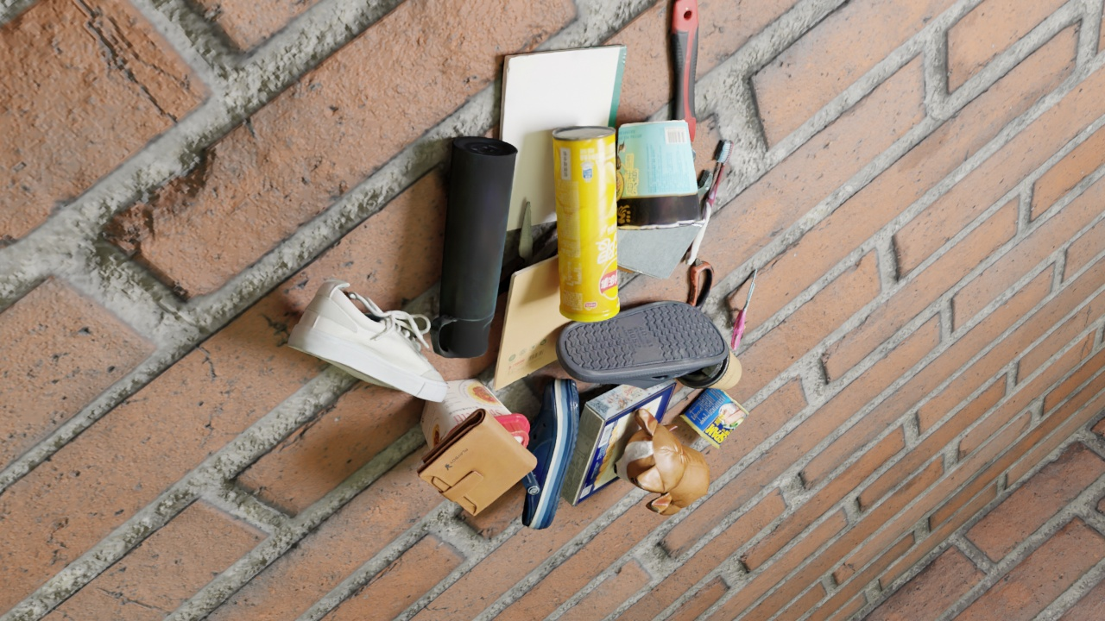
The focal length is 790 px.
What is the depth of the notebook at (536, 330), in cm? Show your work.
Edges: (555, 256), (495, 389)
Real size across the view ≈ 18.5 cm
Size in pixels = sqrt((555 - 495)^2 + (389 - 256)^2) = 146 px
Depth = focal length * real size / size in pixels = 790 * 18.5 / 146 = 100.1 cm
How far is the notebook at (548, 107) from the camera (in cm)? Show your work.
Edges: (551, 50), (550, 223)
Real size across the view ≈ 19.5 cm
Size in pixels = sqrt((551 - 550)^2 + (223 - 50)^2) = 173 px
Depth = focal length * real size / size in pixels = 790 * 19.5 / 173 = 89.0 cm
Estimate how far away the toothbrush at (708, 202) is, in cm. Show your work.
Edges: (727, 139), (687, 264)
Real size across the view ≈ 17.8 cm
Size in pixels = sqrt((727 - 687)^2 + (264 - 139)^2) = 131 px
Depth = focal length * real size / size in pixels = 790 * 17.8 / 131 = 107.3 cm
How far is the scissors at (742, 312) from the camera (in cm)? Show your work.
Edges: (753, 270), (732, 350)
Real size across the view ≈ 12.7 cm
Size in pixels = sqrt((753 - 732)^2 + (350 - 270)^2) = 83 px
Depth = focal length * real size / size in pixels = 790 * 12.7 / 83 = 120.9 cm
